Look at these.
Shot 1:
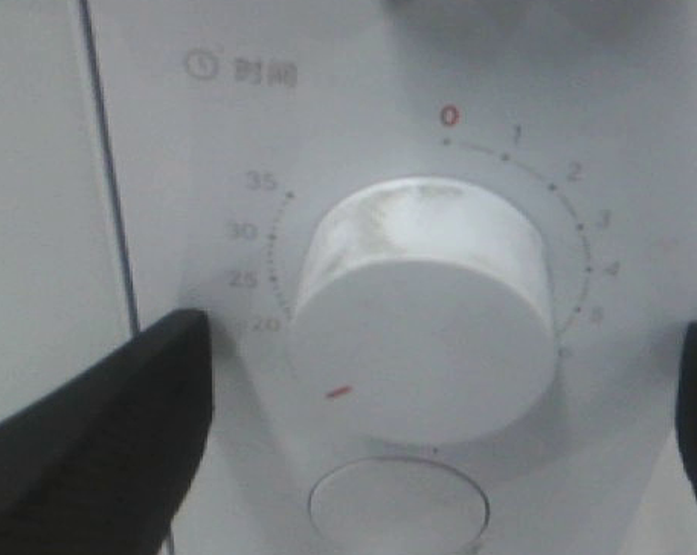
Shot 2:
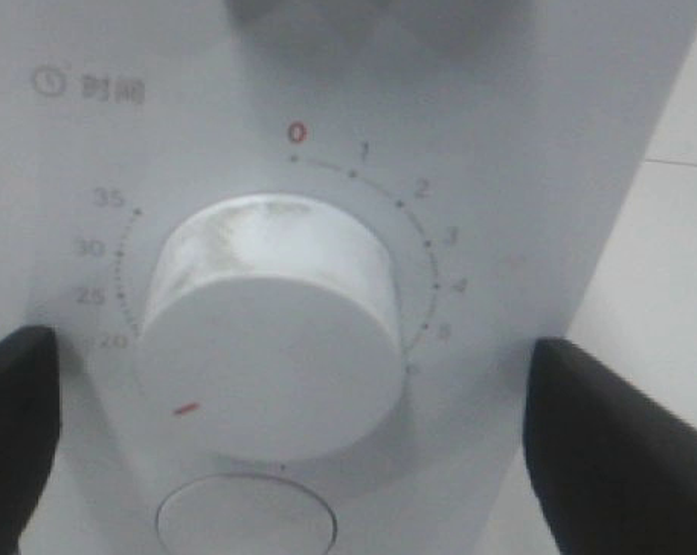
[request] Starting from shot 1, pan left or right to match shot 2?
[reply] right
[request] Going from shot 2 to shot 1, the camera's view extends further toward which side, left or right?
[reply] left
